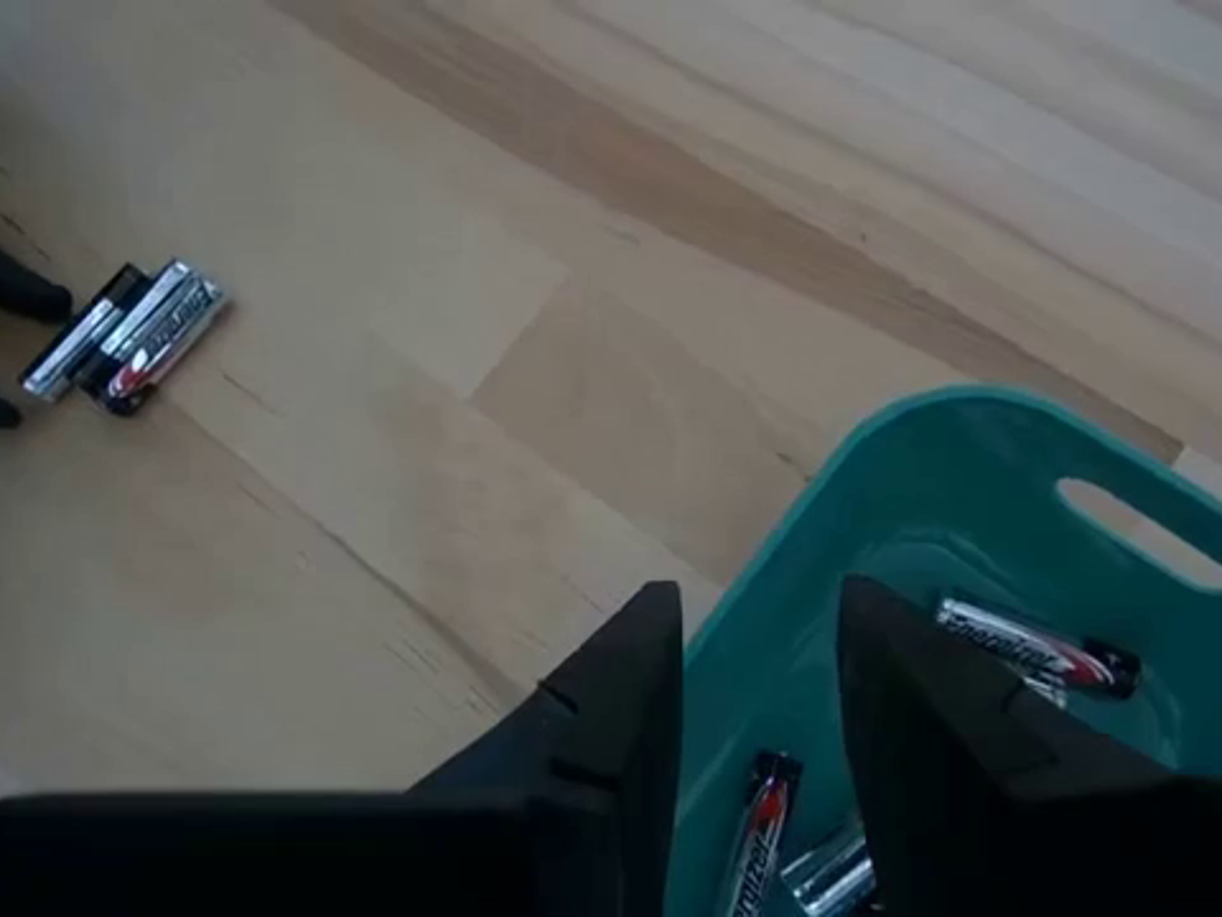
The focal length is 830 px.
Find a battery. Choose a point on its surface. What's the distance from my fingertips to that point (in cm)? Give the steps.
Where the fingertips would meet: at (749, 604), depth ≈ 10.9 cm
Battery: at (47, 378), depth ≈ 22.4 cm
Ahead = object depth − fingertip depth = 22.4 − 10.9 = 11.5 cm
Right of the fingertips ≈ -18.0 cm
Down from the fingertips ≈ -4.2 cm
Total distance = √(ahead² + right² + down²) = √(11.5² + (-18.0)² + (-4.2)²) = 21.8 cm
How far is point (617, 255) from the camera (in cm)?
22.4
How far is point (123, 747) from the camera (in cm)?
20.1
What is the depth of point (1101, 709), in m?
0.18
